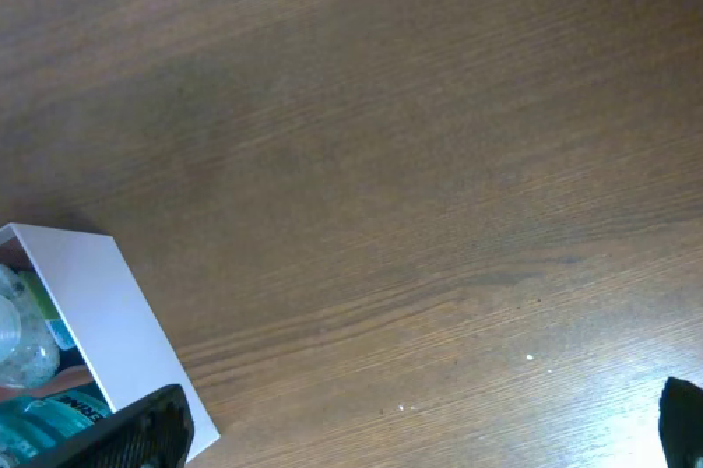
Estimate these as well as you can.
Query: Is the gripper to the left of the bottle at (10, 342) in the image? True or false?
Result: false
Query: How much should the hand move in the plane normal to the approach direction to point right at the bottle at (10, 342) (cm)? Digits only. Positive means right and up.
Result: -22.8, -8.7
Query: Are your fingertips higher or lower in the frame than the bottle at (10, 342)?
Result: lower
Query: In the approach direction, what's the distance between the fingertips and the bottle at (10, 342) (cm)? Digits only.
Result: 13.7
